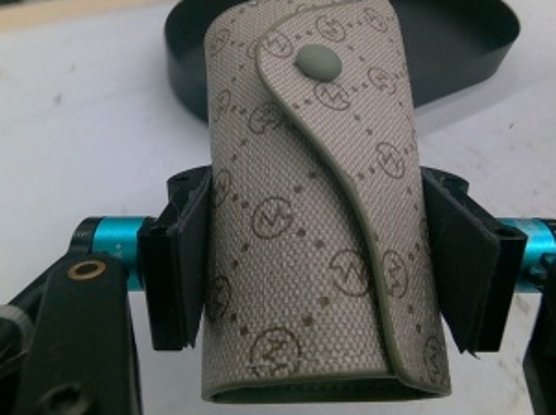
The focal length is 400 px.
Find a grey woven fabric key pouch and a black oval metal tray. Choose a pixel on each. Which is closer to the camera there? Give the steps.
Grey woven fabric key pouch: pixel (324, 329), depth ~ 7.4 cm
Black oval metal tray: pixel (457, 23), depth ~ 37.3 cm
Depths: 7.4 < 37.3
Closer to the camera: grey woven fabric key pouch
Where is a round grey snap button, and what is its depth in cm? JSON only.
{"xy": [318, 61], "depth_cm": 9.6}
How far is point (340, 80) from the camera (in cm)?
9.7
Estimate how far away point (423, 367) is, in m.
0.077
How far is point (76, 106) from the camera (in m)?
0.241
